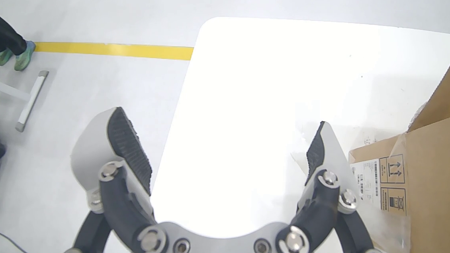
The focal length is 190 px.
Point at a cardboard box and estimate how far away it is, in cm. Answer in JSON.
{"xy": [430, 169], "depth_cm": 15.3}
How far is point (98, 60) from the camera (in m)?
1.337
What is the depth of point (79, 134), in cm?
117.4
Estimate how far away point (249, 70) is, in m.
0.444
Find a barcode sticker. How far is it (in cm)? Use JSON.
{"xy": [364, 172], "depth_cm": 28.4}
